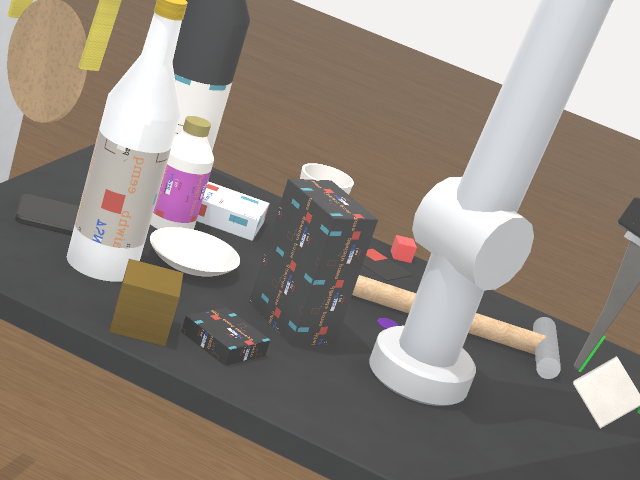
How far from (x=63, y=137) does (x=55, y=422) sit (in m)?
1.49

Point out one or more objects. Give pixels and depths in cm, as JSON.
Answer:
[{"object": "bowl", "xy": [194, 251], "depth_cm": 160.1}, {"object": "box", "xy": [232, 211], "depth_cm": 167.7}]

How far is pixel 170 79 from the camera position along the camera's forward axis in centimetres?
142.0

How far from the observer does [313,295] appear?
145.2cm

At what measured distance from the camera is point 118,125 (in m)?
1.42

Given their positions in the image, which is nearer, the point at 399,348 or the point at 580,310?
the point at 399,348

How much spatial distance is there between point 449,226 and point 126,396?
1601mm

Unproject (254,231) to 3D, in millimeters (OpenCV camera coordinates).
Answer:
(-78, -10, 1681)

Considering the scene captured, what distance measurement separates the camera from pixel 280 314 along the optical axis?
58.53 inches

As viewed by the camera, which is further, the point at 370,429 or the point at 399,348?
the point at 399,348

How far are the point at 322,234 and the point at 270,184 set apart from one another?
2765mm

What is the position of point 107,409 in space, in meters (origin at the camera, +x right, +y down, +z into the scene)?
(-0.422, 0.337, 2.806)

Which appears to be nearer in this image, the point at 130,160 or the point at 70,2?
the point at 130,160

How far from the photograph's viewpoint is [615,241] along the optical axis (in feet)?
15.29

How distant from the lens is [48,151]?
12.810 ft

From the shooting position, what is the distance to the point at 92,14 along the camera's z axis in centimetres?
520.1

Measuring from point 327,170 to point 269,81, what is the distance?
342.0 centimetres

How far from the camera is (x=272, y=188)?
4.16 metres
